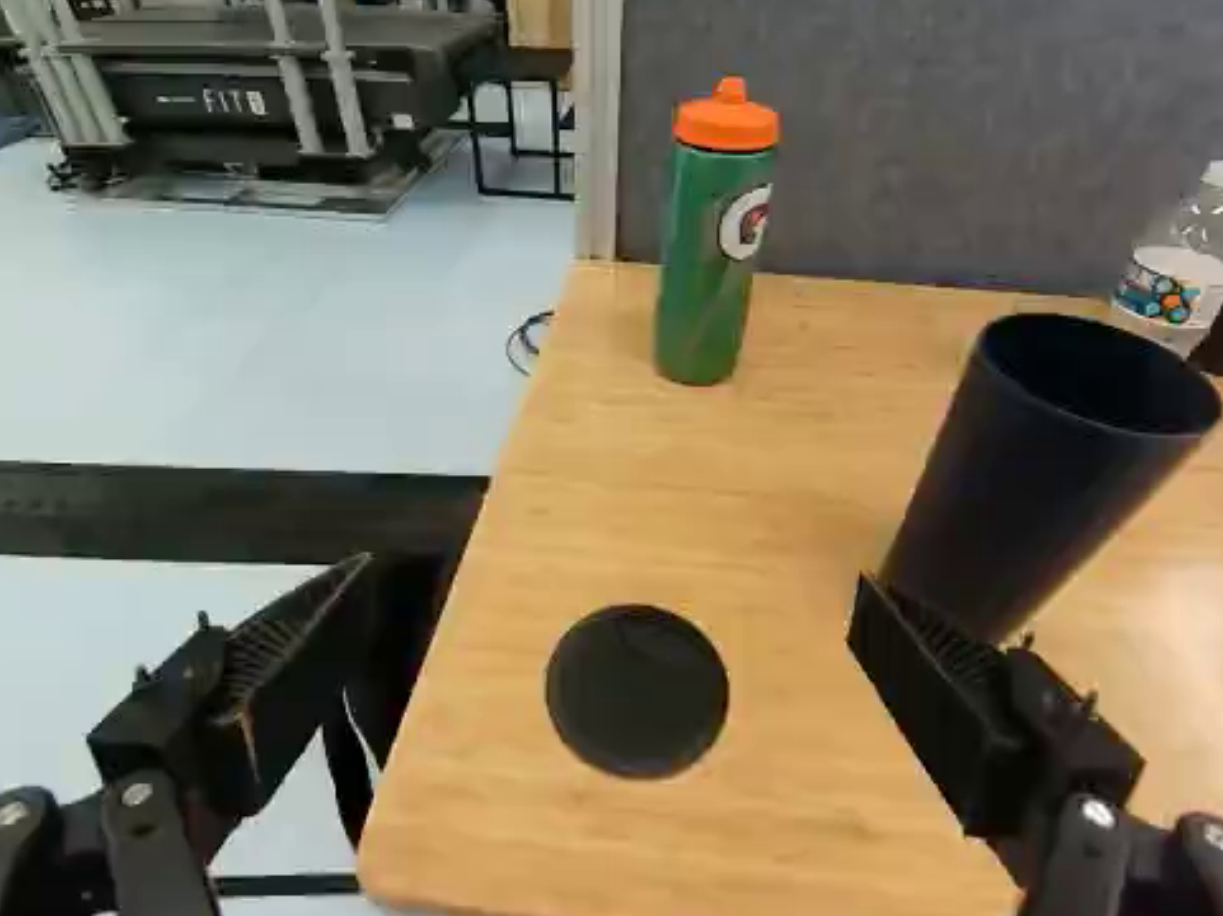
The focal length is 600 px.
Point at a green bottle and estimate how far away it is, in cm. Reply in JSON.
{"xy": [718, 212], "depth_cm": 41.7}
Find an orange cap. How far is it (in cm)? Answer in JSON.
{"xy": [723, 123], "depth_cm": 38.8}
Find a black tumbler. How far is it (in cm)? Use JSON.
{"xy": [987, 507], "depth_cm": 26.6}
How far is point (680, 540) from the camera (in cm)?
40.1
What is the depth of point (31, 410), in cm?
163.7
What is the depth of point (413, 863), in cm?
26.3
